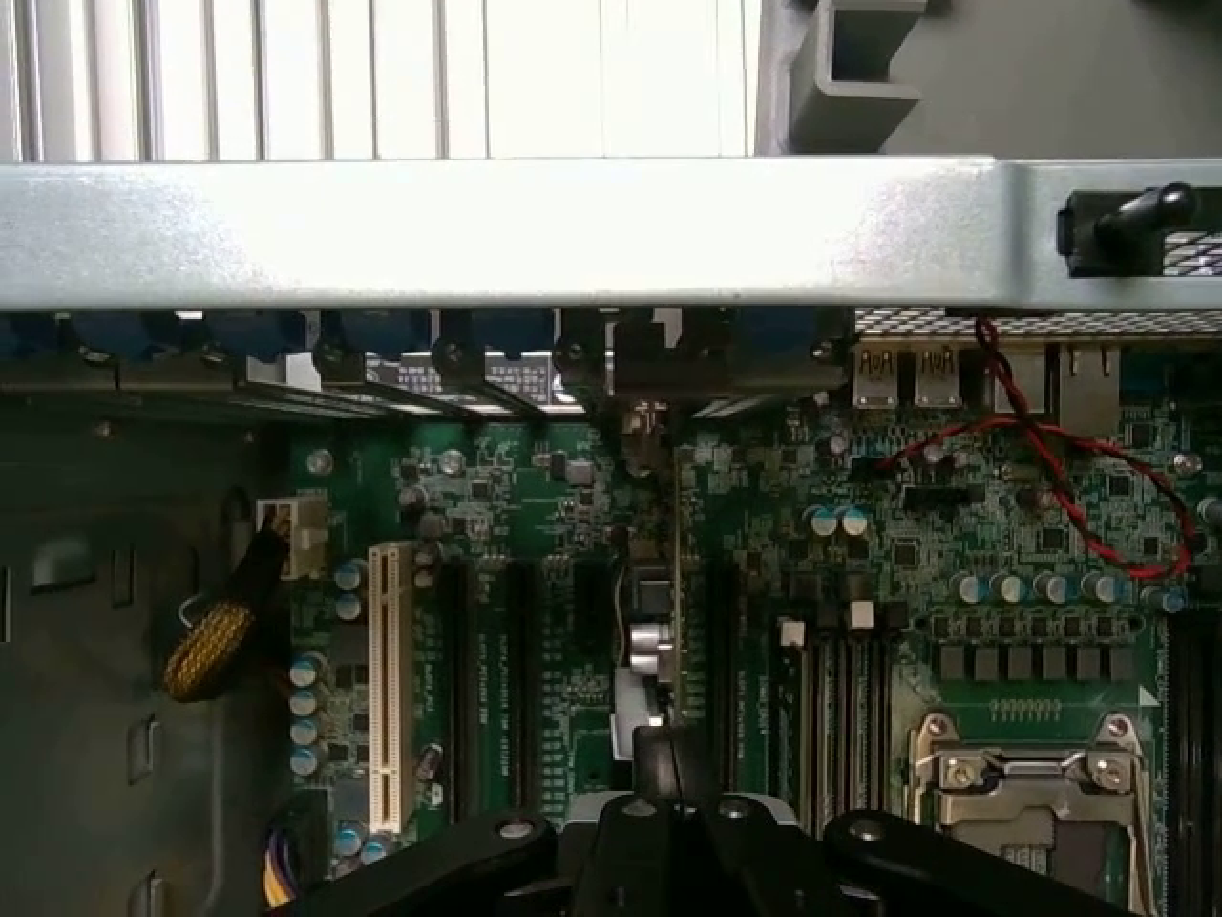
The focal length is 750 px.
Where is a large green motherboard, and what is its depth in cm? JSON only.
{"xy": [905, 640], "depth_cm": 23.4}
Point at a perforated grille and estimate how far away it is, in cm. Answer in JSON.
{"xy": [875, 323], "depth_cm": 18.3}
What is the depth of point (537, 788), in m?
0.236
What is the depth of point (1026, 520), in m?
0.233
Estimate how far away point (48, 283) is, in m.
0.085
